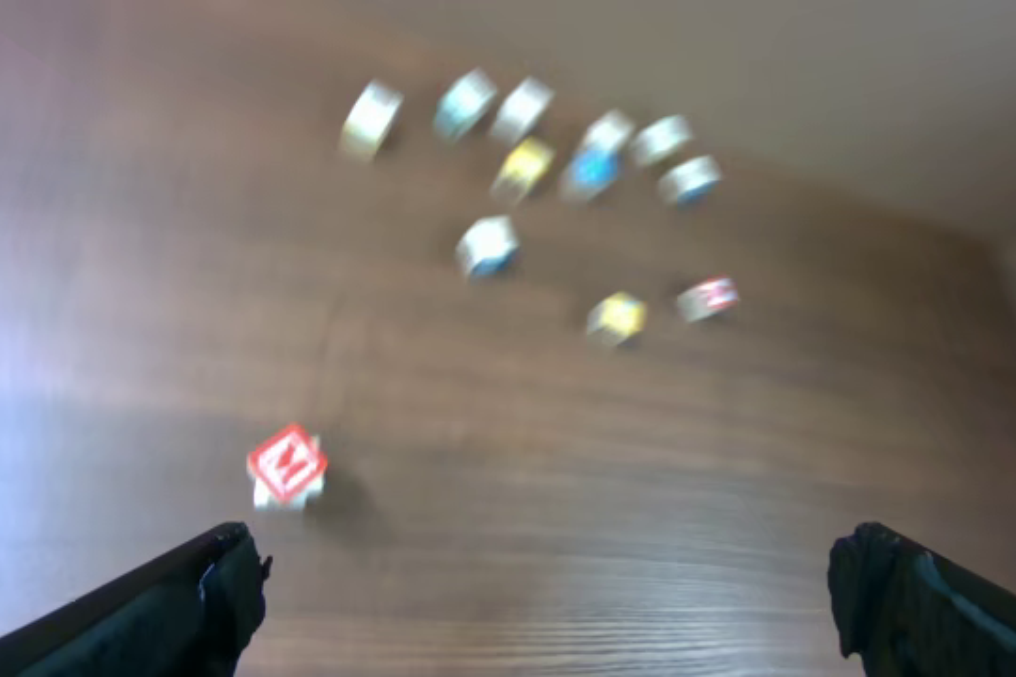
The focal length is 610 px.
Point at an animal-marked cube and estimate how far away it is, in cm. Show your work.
Location: (710, 298)
Edges: (682, 311), (733, 286)
Size in pixels = sqrt((733 - 682)^2 + (311 - 286)^2) = 57 px
True size ≈ 5.5 cm
Distance from the camera = focal length * true size / size in pixels = 610 * 5.5 / 57 = 58.9 cm
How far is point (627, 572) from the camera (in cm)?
49.0
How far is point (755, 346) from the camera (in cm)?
64.2
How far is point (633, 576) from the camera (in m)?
0.490
